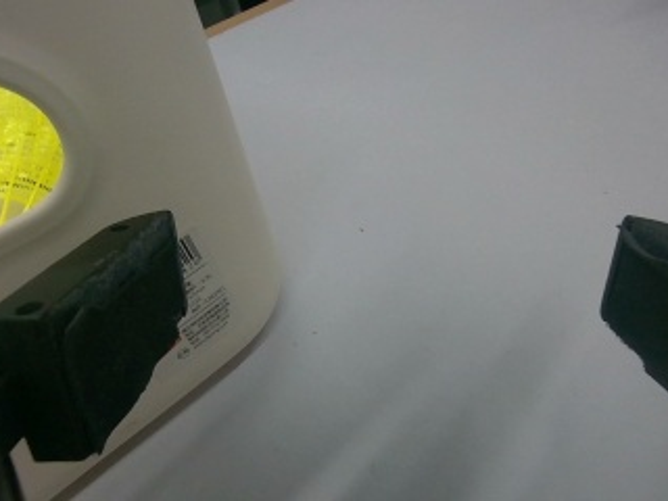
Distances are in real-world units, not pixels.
Point (247,264) lies at a distance from point (627,426) of about 5 in.
Point (595,124) sits 9 in from the camera.
The z-distance from the camera to point (556,261) is 7 in.
From where the picture was taken, point (230,337) is about 6 in away.
The distance from the camera to point (247,264) comes out to 6 in.
The range from the camera to point (395,280) is 7 in.
